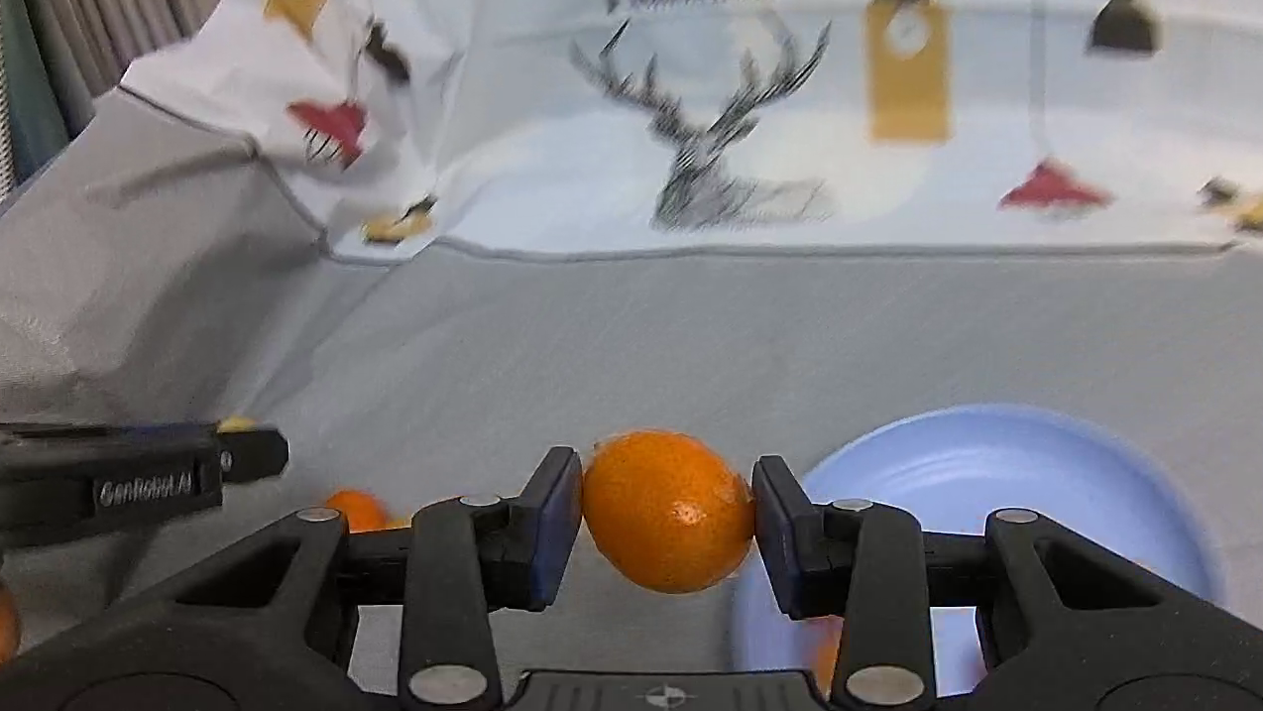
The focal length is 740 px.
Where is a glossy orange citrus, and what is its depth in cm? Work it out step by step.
Location: (668, 510)
Edge pixels: (667, 431), (667, 593)
Span in pixels = 593 - 431 = 162 px
Actual span: about 3.0 cm
Depth = focal length * actual span / span in pixels = 740 * 3.0 / 162 = 13.7 cm
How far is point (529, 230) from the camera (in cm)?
51.0
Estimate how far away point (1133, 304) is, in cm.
36.9
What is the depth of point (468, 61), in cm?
56.5
